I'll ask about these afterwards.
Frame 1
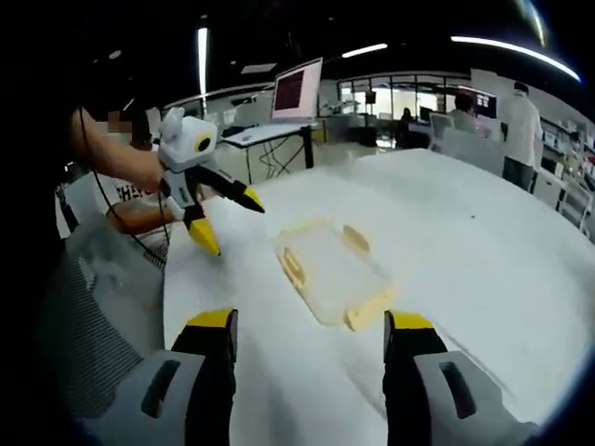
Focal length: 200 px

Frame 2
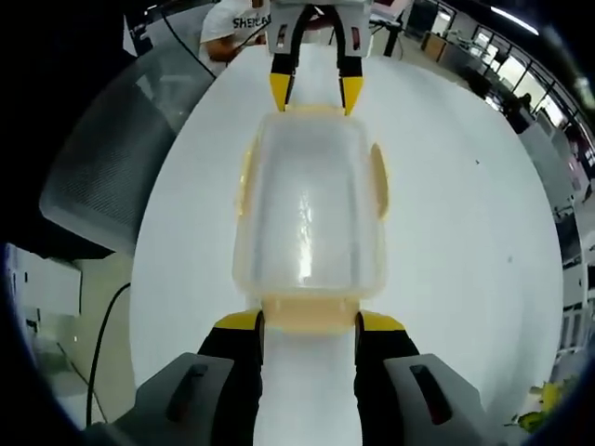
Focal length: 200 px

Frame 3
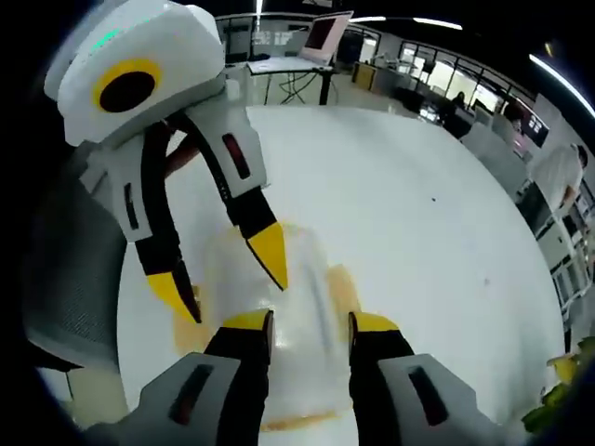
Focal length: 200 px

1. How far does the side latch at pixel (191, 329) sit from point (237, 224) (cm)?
17.0 cm
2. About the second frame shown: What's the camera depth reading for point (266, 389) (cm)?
15.3 cm
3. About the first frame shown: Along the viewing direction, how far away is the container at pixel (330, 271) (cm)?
25.9 cm
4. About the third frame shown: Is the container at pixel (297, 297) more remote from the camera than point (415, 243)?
no
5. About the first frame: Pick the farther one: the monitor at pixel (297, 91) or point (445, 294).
the monitor at pixel (297, 91)
